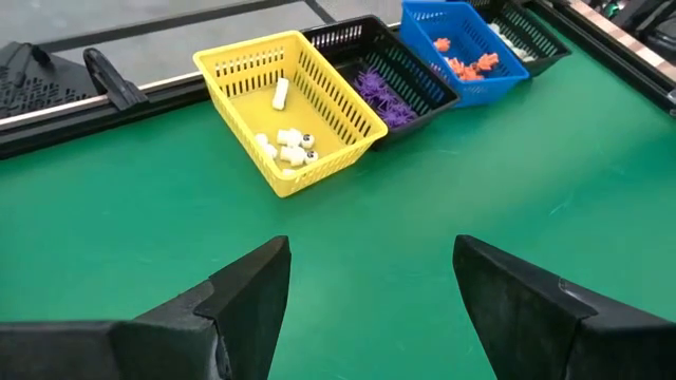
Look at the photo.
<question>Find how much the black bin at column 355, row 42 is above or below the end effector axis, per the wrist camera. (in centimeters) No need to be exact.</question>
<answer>9 up</answer>
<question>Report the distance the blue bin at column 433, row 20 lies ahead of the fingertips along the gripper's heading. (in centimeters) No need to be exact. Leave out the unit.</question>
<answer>41</answer>
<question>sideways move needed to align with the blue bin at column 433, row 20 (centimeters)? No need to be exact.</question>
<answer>11 right</answer>
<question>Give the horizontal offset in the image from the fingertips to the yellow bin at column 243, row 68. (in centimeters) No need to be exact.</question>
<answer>10 left</answer>
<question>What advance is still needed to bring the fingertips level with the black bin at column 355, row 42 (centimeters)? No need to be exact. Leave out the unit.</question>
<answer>34</answer>
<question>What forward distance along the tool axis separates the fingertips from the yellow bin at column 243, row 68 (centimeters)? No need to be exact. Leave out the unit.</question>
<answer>25</answer>
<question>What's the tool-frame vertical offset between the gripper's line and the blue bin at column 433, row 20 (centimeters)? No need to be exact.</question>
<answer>12 up</answer>
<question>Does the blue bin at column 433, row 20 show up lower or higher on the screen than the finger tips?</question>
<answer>higher</answer>
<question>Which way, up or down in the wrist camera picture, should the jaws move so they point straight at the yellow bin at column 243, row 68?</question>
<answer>up</answer>
